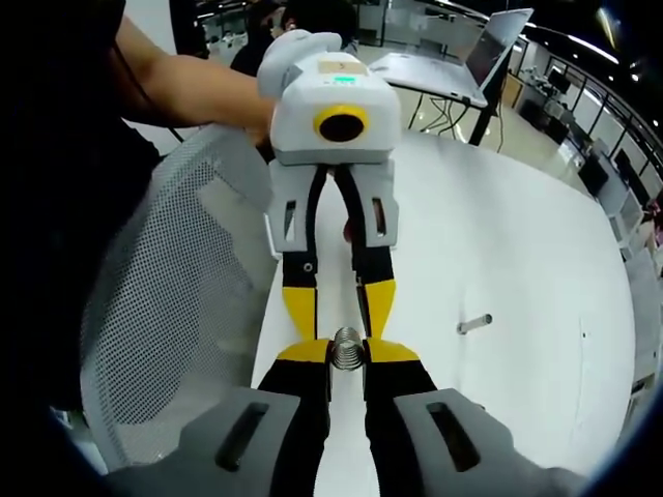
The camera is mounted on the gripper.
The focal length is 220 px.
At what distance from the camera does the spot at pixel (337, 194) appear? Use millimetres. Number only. 345
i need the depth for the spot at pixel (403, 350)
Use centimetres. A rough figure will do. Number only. 9
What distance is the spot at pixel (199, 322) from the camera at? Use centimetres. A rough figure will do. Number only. 20
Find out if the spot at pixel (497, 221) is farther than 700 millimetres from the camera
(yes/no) No.
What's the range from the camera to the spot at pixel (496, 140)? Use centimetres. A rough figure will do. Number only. 207
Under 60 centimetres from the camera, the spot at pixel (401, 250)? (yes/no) Yes.
